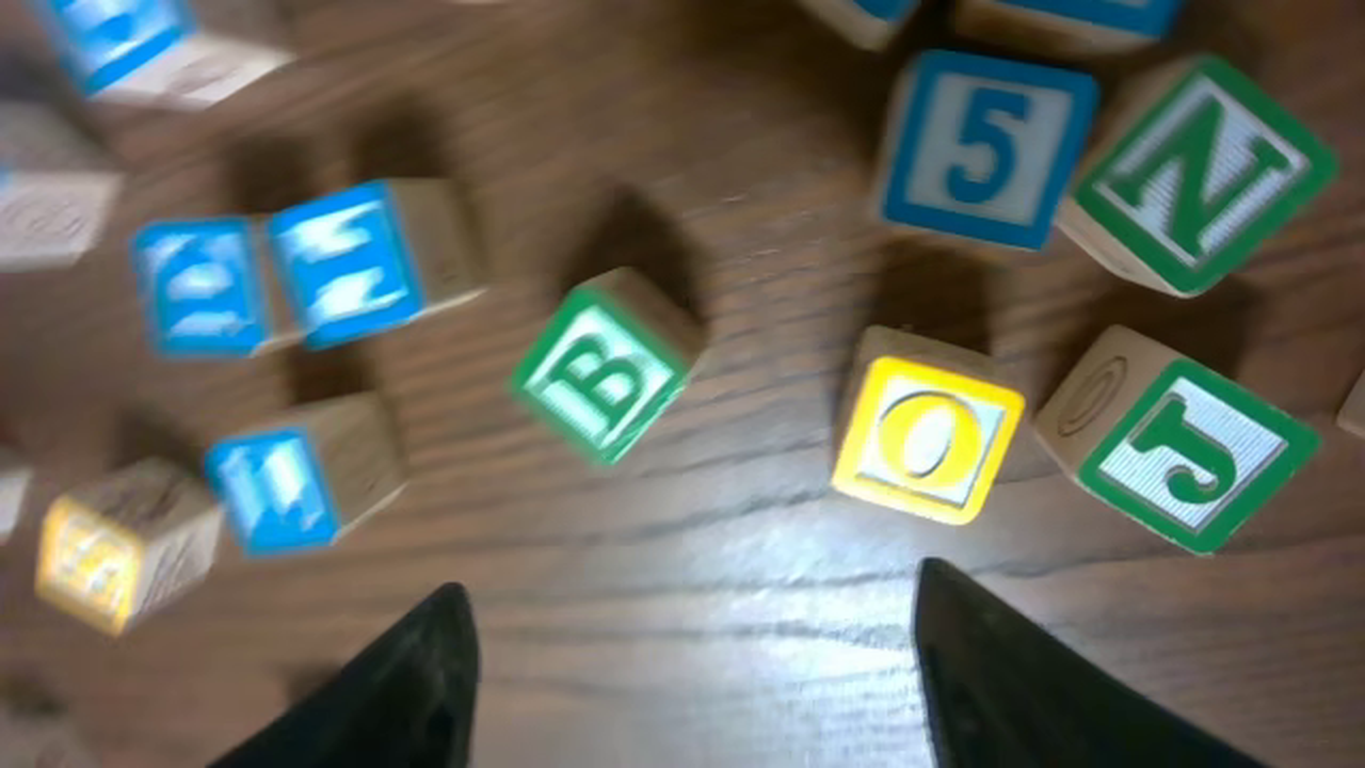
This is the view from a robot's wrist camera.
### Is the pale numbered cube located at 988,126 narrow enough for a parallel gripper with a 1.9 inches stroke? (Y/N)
Y

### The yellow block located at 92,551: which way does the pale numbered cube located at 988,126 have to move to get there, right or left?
left

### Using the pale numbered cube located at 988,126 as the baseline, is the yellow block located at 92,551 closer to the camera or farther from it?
farther

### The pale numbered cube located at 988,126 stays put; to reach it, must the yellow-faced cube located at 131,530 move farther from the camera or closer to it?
closer

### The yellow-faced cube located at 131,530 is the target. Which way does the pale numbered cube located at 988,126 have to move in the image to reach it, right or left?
left

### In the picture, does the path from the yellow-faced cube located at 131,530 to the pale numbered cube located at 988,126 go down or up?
up

